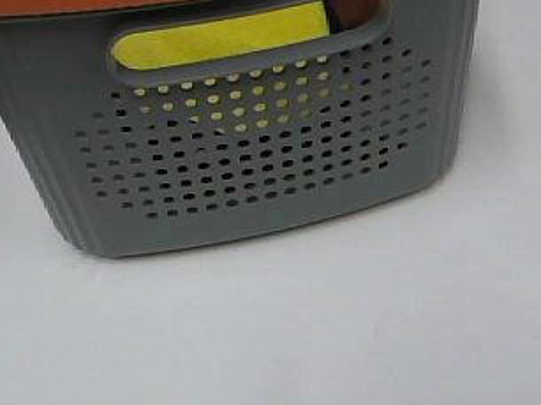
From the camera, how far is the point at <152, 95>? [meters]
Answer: 0.369 m.
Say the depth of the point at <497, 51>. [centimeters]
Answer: 53.1 cm.
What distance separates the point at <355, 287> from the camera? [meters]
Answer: 0.430 m.
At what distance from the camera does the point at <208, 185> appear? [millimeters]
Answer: 419 mm.
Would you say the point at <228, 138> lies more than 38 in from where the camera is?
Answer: No.
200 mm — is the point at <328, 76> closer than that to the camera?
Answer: No.
